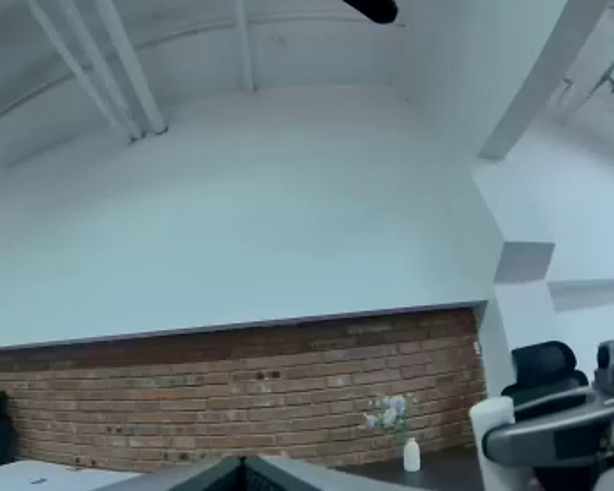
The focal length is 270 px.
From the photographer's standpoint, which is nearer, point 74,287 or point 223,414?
point 223,414

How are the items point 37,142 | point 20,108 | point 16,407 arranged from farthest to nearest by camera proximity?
point 37,142, point 20,108, point 16,407

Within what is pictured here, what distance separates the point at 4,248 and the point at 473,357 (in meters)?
2.86

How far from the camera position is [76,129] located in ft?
5.21

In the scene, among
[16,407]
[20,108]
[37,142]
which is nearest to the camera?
[16,407]

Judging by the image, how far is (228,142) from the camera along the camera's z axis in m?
1.52

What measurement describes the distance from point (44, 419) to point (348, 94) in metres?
2.71

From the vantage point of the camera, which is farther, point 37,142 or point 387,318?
point 37,142

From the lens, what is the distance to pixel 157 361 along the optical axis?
101.0 centimetres

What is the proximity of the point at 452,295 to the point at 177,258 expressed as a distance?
1.26 m

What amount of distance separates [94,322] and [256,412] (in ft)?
2.88

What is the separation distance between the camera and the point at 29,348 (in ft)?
2.99

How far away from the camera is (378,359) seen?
1.14 meters

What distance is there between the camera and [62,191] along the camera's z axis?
131.1 cm

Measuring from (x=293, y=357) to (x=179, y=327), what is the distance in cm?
52.1

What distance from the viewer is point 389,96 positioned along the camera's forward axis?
6.086ft

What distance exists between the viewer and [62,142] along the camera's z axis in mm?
1571

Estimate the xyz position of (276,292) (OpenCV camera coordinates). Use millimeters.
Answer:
(-124, 192, 1100)

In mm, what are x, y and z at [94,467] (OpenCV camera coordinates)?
(-956, 1011, 687)

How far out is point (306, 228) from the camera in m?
1.26

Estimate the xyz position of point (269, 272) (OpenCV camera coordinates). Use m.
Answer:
(-0.158, 0.114, 1.137)

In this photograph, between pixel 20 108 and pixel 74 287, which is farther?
pixel 20 108

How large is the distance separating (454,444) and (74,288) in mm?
2000
